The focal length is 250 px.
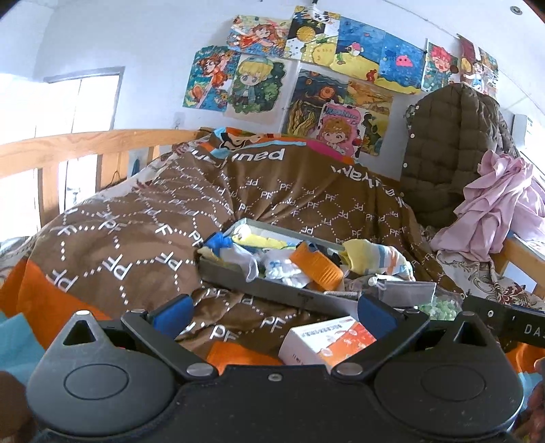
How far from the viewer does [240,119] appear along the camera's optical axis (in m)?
1.218

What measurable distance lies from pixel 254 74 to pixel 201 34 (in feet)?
1.379

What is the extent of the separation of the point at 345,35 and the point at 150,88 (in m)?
1.124

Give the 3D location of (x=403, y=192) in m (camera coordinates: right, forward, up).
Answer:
(0.544, 0.986, 0.184)

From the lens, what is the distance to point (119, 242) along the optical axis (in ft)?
0.900

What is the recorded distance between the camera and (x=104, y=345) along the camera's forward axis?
6.1 centimetres

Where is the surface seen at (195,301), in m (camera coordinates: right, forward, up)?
(-0.109, 0.326, -0.090)

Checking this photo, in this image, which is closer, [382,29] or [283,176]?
[283,176]

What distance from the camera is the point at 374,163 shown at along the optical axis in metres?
1.256

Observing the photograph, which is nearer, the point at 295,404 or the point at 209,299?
the point at 295,404

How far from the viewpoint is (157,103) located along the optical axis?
119.4 cm

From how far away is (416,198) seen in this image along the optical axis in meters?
0.911

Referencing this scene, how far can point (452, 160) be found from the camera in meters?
0.791

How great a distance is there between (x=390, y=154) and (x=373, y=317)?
1342mm

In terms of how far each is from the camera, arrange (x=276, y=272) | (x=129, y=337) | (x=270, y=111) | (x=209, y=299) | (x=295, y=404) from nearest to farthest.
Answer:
(x=295, y=404), (x=129, y=337), (x=209, y=299), (x=276, y=272), (x=270, y=111)

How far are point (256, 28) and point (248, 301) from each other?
136.1cm

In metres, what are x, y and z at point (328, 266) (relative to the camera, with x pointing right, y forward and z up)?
(0.083, 0.391, -0.049)

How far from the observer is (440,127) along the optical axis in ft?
2.684

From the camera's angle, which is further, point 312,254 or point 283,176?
point 283,176

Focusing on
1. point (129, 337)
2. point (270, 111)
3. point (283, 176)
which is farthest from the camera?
point (270, 111)

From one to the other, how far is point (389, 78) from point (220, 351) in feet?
4.705

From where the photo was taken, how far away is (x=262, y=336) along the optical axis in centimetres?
30.7

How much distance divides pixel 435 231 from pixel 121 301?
37.80 inches
